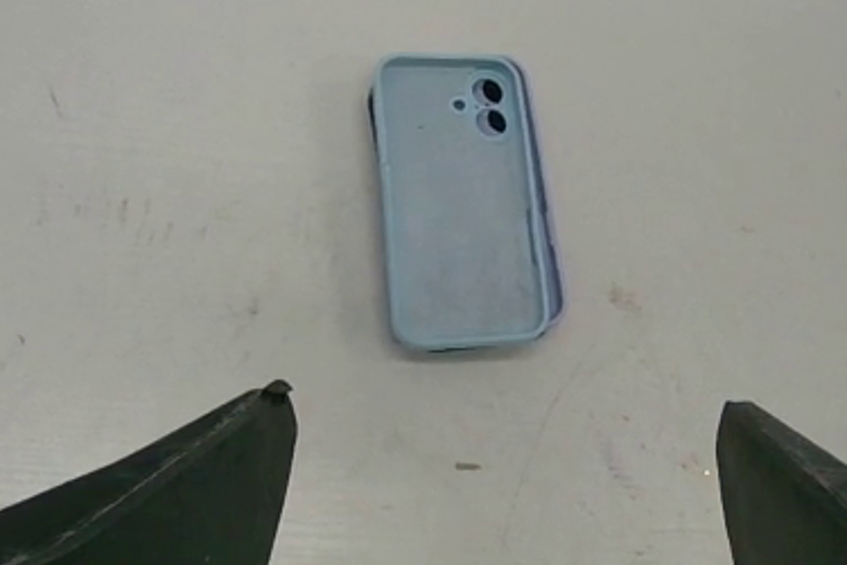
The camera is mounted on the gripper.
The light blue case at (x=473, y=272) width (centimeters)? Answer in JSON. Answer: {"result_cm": 8.4}
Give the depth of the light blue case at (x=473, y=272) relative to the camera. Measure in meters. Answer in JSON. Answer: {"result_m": 0.444}
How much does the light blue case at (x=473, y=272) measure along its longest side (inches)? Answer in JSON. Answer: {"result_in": 6.1}
